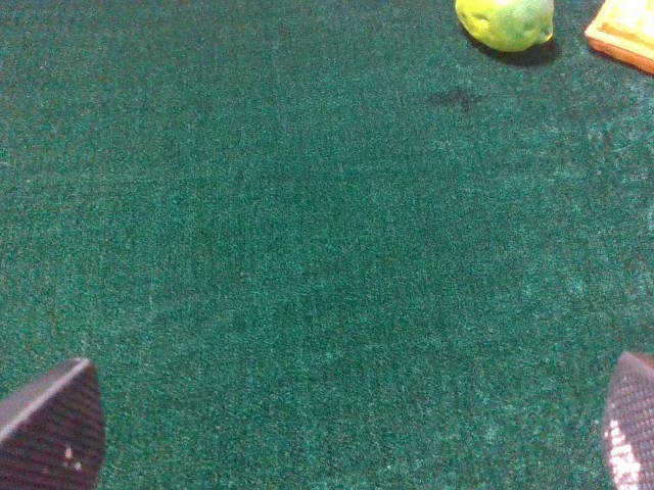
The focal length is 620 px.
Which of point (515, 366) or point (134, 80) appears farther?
point (134, 80)

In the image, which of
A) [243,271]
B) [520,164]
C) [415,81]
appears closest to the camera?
[243,271]

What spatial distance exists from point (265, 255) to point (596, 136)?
0.276 m

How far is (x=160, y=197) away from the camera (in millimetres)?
433

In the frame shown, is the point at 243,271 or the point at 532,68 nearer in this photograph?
the point at 243,271

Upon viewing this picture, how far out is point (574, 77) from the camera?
0.519 metres

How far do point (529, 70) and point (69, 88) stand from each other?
0.369 m

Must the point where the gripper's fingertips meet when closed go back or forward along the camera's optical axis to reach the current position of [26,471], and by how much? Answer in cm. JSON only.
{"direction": "back", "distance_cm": 2.8}

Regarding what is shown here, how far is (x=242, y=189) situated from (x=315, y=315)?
11.1cm

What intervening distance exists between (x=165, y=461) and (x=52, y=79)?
31.4 cm

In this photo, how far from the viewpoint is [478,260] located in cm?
42.0

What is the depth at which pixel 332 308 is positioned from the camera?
0.395 m

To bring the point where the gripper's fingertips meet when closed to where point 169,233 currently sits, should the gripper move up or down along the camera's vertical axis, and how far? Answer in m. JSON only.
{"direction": "up", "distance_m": 0.041}

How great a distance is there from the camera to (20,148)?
1.473 ft

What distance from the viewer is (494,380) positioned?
37.7 centimetres

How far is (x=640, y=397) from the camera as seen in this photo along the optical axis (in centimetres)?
11.1

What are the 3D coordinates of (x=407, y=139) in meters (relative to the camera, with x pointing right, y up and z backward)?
(0.056, 0.084, -0.474)

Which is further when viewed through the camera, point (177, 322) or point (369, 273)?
point (369, 273)

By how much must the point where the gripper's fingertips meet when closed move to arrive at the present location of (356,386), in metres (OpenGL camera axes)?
(0.010, -0.052, -0.245)

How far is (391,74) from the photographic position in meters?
0.510

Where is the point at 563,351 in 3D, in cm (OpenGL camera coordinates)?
(14.3, -6.4, -38.9)

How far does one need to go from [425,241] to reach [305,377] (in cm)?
12.7

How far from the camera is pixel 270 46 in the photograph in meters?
0.519

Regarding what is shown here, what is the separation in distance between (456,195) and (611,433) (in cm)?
33.6

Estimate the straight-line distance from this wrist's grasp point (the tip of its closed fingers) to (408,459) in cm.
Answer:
24.5

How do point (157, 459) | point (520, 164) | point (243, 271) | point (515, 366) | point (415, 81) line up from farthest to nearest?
point (415, 81)
point (520, 164)
point (243, 271)
point (515, 366)
point (157, 459)

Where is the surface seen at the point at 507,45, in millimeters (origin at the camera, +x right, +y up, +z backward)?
(141, 165, -508)
